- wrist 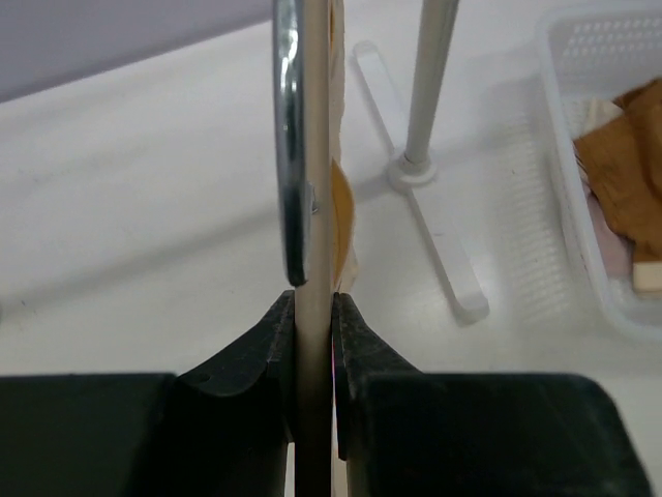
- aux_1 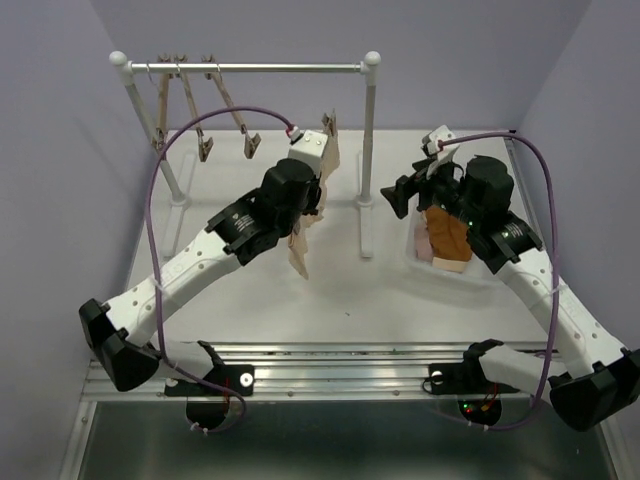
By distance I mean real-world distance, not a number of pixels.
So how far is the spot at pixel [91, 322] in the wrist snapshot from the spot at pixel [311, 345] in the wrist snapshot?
0.434 m.
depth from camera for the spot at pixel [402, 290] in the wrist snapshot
0.448 m.
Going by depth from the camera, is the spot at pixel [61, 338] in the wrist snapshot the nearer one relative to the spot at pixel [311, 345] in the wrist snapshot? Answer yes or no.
No.
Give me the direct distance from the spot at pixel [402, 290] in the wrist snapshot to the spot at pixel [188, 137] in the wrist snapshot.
0.331 m.
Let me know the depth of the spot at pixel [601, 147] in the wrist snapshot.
0.425 m.
